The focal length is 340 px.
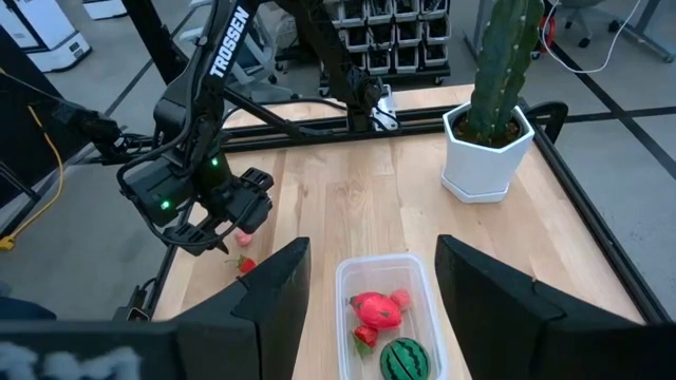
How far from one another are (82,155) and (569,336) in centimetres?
286.4

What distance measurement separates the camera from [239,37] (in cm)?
43.8

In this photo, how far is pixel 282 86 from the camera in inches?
103.05

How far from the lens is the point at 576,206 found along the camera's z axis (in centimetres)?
58.9

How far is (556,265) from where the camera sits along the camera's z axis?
0.525m

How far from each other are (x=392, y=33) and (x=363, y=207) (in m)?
1.841

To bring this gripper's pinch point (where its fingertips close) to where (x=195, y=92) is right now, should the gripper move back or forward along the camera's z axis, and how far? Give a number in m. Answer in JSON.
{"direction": "forward", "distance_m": 0.307}

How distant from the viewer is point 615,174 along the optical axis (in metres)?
1.702

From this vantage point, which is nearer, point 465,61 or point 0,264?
point 0,264

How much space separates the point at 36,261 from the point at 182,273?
171.7 centimetres

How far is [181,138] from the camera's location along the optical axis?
16.36 inches

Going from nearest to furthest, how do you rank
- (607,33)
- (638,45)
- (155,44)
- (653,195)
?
(155,44), (653,195), (638,45), (607,33)

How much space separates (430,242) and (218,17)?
17.97 inches

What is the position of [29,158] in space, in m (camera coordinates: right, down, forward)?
(-1.846, -0.199, 2.017)

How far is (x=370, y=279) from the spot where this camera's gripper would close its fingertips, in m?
0.403

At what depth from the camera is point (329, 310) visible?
1.705ft

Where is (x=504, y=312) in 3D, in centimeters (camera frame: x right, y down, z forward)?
(3.3, 2.4, 6.9)

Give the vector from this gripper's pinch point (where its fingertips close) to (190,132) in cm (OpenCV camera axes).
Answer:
(-19.4, -9.2, 31.1)

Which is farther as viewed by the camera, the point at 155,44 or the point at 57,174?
the point at 57,174

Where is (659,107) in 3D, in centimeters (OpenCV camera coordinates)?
(189.0, -50.4, 201.0)

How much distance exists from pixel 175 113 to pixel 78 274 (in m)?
1.693

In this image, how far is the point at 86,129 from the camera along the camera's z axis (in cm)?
73.4

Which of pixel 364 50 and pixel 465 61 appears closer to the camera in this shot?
pixel 364 50

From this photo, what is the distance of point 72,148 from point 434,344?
8.750ft

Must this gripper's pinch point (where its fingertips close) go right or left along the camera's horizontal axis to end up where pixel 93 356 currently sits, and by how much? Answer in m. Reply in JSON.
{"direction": "left", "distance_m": 0.036}

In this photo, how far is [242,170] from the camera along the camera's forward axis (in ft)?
2.510

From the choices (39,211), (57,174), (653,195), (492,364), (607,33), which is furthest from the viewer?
(607,33)
